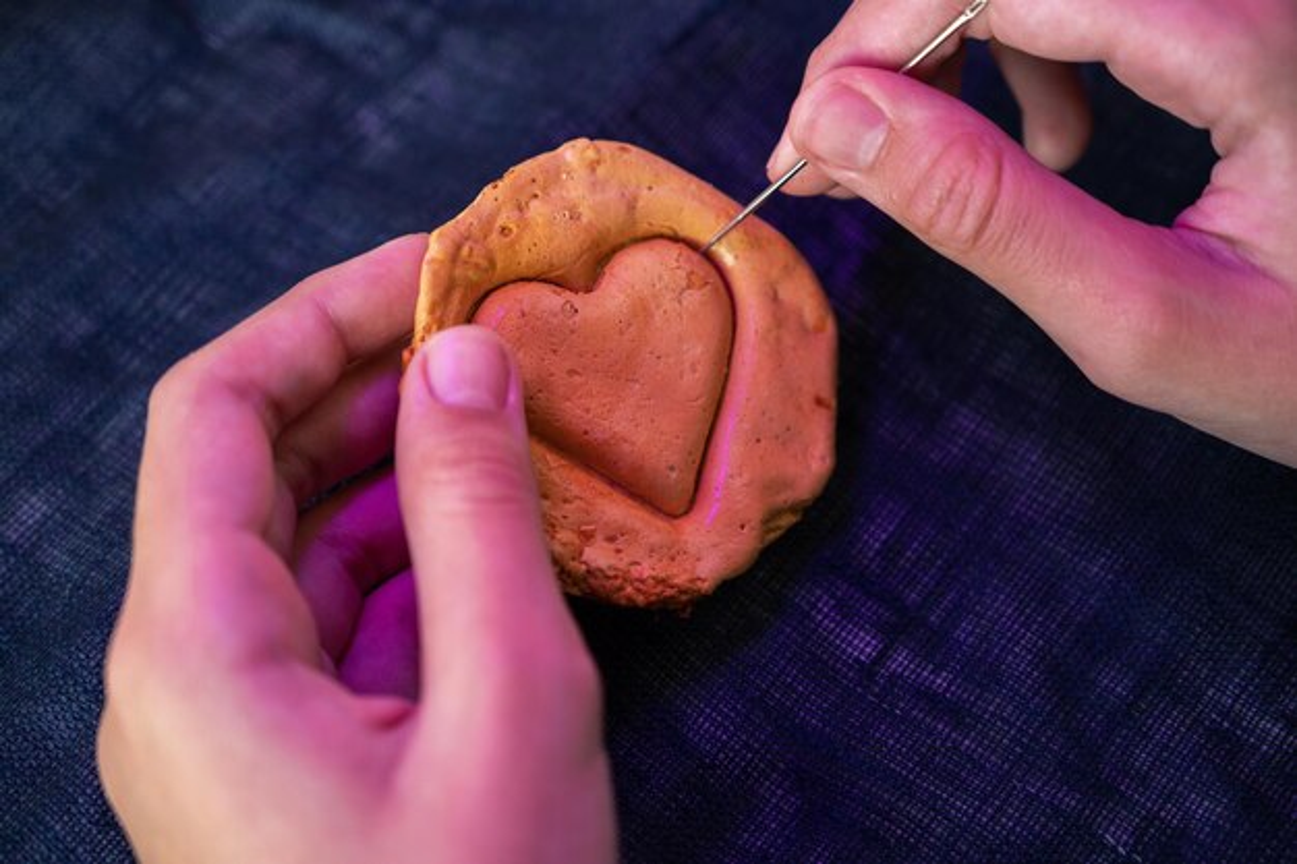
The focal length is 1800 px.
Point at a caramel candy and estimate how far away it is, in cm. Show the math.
Pixel: (647, 363)
Edge pixels: (539, 156), (746, 566)
Apparent size = sqrt((746 - 539)^2 + (566 - 156)^2) = 459 px
True size: about 6.6 cm
Depth = focal length * true size / apparent size = 1800 * 6.6 / 459 = 25.9 cm
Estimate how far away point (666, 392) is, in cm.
25.9
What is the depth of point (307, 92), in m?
0.33
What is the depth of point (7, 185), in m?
0.31
